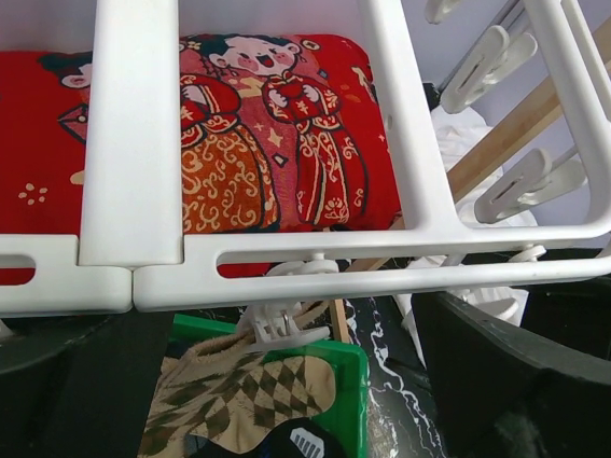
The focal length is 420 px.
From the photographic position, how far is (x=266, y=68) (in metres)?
0.545

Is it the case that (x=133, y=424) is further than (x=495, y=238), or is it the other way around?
(x=495, y=238)

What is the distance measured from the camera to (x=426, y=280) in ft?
0.402

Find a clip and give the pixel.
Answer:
(276, 324)

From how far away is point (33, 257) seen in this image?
95mm

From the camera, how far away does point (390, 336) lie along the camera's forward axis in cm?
61.5

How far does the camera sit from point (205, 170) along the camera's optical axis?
1.496 ft

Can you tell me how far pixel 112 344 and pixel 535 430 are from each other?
9.1cm

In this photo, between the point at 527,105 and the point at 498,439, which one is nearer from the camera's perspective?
the point at 498,439

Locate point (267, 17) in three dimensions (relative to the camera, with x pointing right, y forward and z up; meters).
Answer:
(-0.056, 0.624, 0.313)

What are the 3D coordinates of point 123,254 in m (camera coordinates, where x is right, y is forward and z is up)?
(-0.044, 0.101, -0.006)

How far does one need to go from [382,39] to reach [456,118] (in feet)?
2.550

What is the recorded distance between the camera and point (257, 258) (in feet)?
0.386

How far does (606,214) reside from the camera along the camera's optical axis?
157 millimetres

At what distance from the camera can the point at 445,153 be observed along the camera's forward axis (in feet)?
2.617

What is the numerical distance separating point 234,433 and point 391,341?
0.899 ft

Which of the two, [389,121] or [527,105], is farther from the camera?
[527,105]

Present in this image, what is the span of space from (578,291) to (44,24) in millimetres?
608
